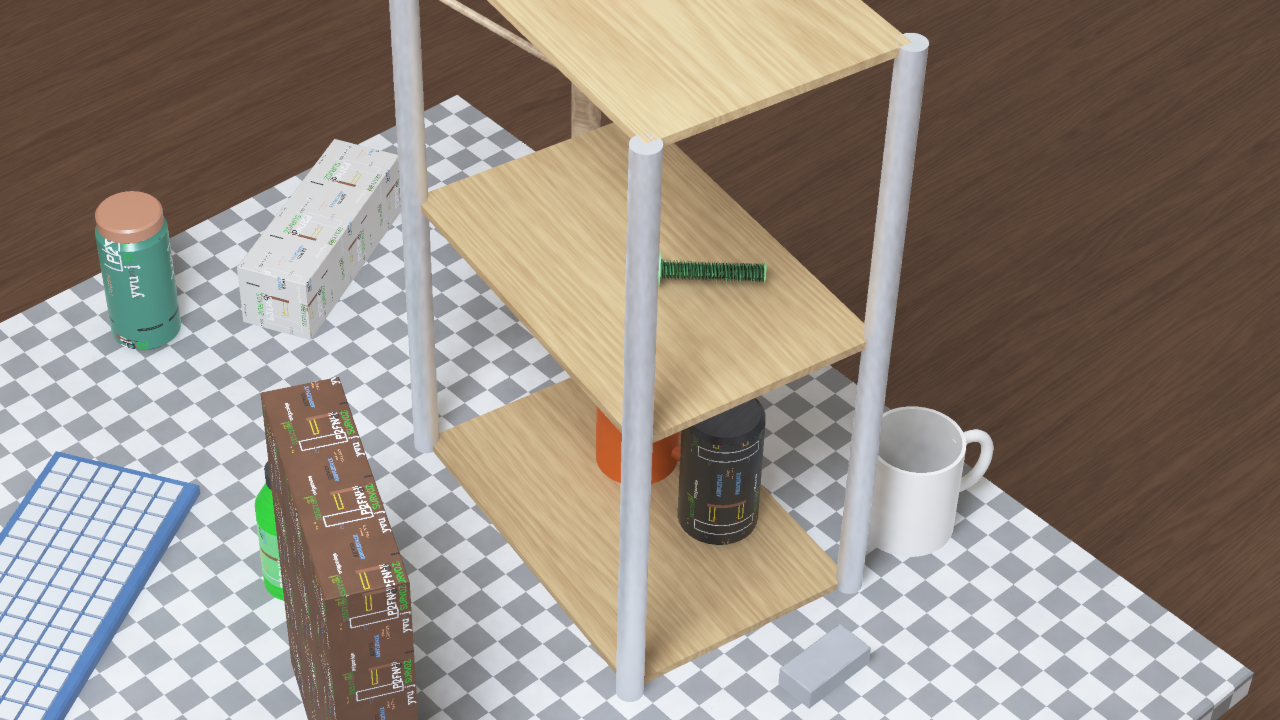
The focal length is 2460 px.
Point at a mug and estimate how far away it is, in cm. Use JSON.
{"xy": [921, 499], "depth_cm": 195.9}
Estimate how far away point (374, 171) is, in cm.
225.3
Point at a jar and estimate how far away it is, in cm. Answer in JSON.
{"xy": [137, 270], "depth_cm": 209.7}
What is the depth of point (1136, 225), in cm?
331.0
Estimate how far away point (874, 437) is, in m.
1.856
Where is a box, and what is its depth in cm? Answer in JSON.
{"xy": [320, 239], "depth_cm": 218.0}
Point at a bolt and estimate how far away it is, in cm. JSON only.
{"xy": [712, 270], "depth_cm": 182.2}
